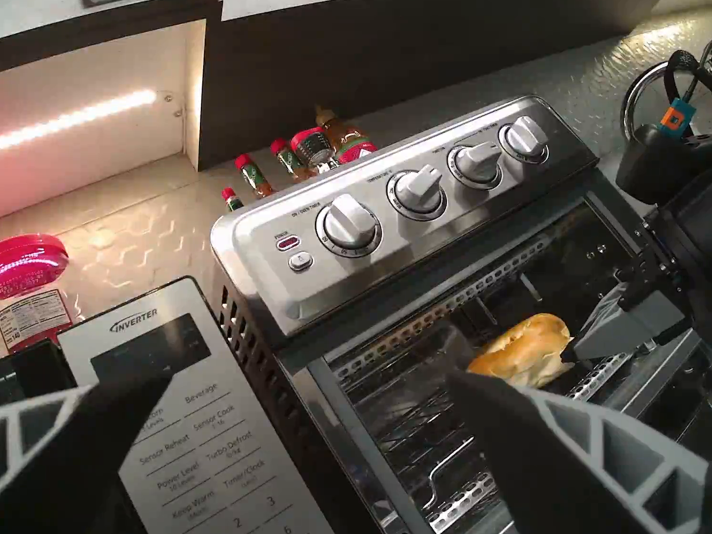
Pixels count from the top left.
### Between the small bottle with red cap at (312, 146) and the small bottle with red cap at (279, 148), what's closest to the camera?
The small bottle with red cap at (312, 146).

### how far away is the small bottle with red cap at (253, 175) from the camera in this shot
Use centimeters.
62.3 cm.

